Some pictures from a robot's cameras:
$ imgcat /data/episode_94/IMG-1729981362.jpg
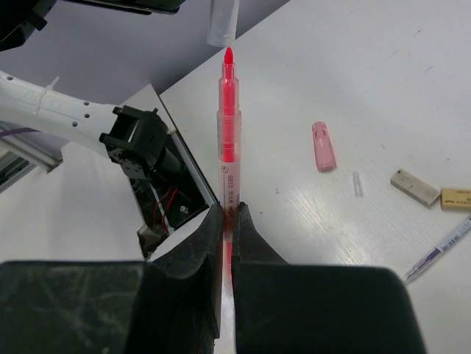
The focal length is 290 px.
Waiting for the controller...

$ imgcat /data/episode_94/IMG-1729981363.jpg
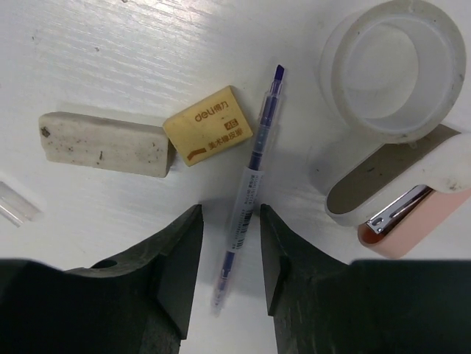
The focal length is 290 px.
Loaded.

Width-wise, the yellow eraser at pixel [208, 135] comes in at 0.9 inches.
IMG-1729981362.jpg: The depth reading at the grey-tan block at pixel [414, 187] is 13.7 inches.
